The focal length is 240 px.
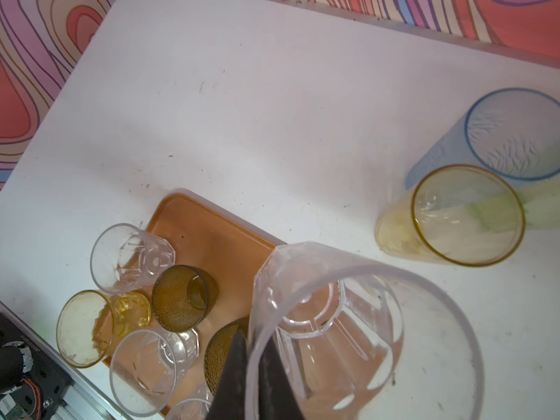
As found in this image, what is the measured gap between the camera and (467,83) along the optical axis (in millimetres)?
400

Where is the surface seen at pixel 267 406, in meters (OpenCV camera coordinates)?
(-0.004, 0.047, 0.061)

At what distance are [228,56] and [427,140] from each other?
36.7cm

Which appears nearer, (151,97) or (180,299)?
(180,299)

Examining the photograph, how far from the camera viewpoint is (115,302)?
273mm

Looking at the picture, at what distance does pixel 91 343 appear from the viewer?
0.26 metres

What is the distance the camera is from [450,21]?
1.396 feet

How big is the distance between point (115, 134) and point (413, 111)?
524 millimetres

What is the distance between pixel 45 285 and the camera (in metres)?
0.37

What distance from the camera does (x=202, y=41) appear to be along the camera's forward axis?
1.477 feet

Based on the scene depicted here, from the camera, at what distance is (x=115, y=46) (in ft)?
1.52

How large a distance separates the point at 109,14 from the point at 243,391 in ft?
2.39

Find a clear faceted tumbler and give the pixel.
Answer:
[337,327]

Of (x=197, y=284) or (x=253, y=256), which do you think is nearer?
(x=197, y=284)

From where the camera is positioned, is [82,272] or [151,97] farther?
[151,97]

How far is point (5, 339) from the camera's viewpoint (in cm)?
33.9

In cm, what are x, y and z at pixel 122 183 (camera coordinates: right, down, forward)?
(-28.9, -4.5, 39.7)

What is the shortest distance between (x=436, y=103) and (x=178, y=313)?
1.527ft
